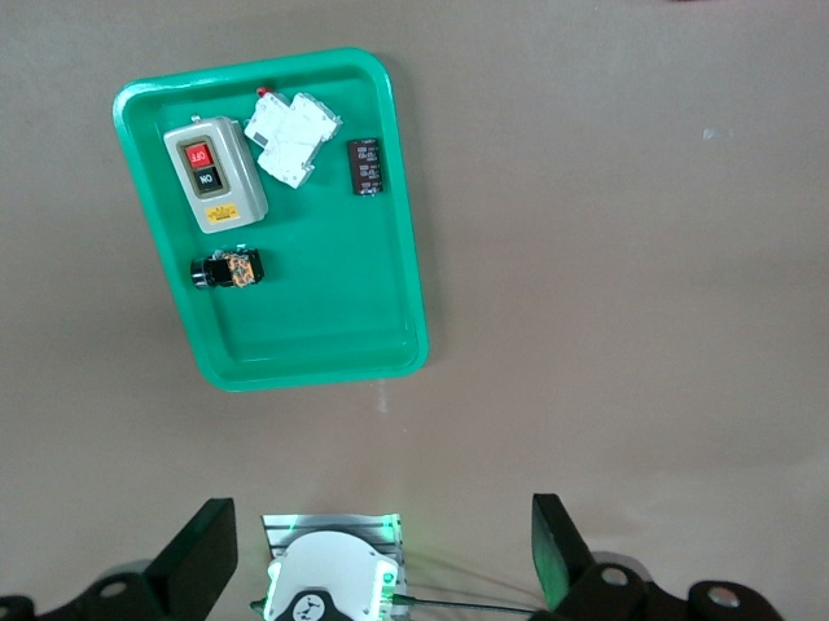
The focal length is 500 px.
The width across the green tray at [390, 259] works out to 10.4 inches.
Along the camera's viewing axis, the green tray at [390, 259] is 21.1 inches out.
